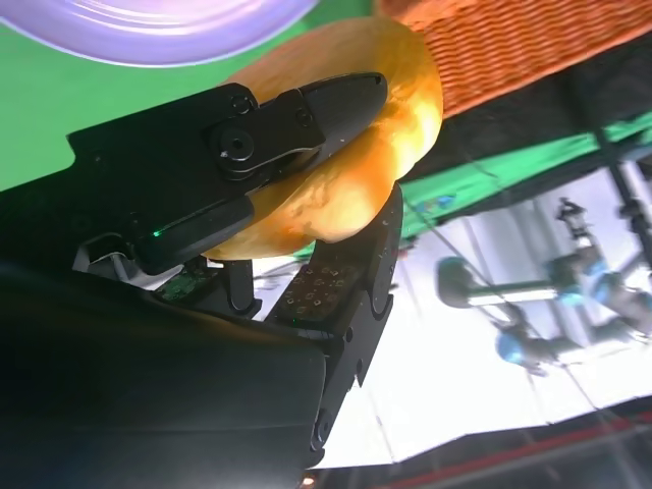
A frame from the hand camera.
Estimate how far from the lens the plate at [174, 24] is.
about 0.249 m

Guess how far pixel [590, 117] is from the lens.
about 0.741 m

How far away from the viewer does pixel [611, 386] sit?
about 1.715 m

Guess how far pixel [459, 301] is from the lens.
about 1.425 m

